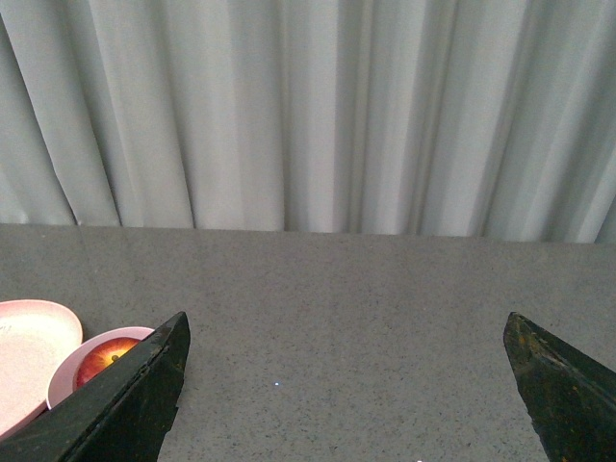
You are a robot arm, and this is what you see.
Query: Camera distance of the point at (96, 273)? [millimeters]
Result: 609 millimetres
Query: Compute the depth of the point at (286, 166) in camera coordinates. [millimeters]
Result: 693 millimetres
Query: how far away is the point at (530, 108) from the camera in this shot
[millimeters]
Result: 634 millimetres
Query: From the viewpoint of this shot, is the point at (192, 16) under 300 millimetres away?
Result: no
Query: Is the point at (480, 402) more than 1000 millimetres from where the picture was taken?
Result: no
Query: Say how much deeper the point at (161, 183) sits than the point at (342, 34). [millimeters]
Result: 117 millimetres
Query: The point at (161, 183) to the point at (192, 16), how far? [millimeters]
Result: 274 millimetres
